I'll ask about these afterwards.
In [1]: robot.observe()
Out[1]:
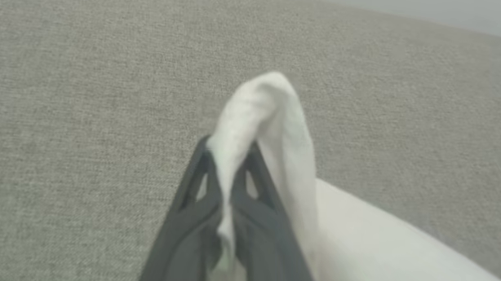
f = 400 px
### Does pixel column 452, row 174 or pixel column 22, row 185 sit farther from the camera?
pixel column 452, row 174

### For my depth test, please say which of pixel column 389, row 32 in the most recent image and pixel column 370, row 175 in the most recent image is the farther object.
pixel column 389, row 32 in the most recent image

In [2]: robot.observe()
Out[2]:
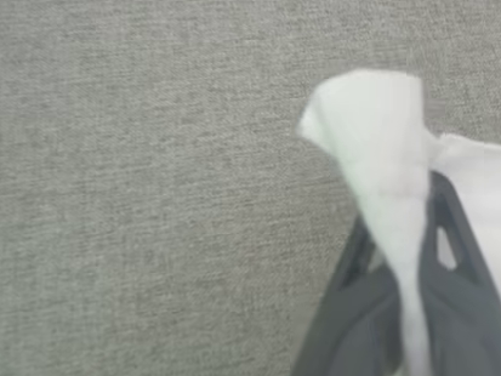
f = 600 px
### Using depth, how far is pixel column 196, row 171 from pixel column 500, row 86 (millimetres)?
103

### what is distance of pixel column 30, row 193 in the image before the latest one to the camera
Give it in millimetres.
159

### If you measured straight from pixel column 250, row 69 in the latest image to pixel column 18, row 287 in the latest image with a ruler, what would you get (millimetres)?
90

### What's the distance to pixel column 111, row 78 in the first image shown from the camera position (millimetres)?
213

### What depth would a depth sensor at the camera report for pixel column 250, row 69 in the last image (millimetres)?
207

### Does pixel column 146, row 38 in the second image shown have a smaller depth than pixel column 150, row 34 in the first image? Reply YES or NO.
YES

